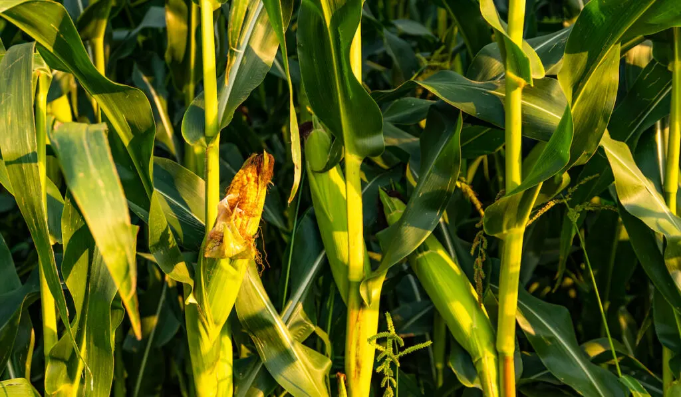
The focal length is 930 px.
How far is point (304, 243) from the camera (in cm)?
160.9
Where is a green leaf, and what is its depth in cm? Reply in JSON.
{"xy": [101, 204], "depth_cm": 106.7}
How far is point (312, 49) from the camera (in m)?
1.374
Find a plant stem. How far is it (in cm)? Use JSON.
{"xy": [41, 165], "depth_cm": 134.4}
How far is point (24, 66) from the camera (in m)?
1.264
